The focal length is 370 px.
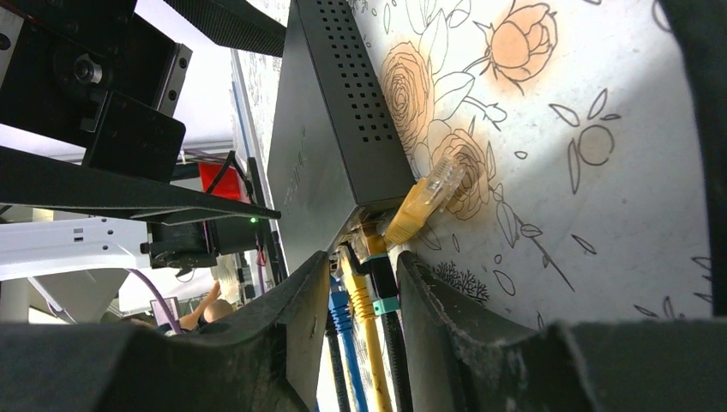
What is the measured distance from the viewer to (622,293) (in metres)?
0.071

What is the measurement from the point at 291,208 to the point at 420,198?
130mm

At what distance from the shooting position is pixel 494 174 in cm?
9.8

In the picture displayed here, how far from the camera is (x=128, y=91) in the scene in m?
0.199

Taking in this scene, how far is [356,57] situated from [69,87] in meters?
0.135

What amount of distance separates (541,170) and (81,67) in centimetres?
20.5

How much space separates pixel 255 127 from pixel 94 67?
317 millimetres

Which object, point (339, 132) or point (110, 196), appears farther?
point (110, 196)

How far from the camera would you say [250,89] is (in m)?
0.481

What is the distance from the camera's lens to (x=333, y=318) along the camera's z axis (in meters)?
0.211

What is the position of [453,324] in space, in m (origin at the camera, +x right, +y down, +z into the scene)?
(0.017, 0.023, 0.074)

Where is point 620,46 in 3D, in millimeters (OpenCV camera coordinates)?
(45, -29, 65)

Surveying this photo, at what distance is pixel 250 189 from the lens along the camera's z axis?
0.536 metres

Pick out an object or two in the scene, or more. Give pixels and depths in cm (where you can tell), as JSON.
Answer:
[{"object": "switch", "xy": [331, 145], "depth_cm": 13.8}, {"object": "yellow plug", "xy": [357, 287], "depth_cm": 16.6}, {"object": "loose plug", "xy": [421, 199], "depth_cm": 11.2}, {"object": "black cable", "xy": [387, 330]}, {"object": "table", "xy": [600, 172], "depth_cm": 7.2}]

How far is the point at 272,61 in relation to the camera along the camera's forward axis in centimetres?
32.8

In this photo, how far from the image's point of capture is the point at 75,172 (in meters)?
0.150

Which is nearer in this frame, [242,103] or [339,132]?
[339,132]

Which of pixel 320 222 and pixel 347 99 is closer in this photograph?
pixel 347 99
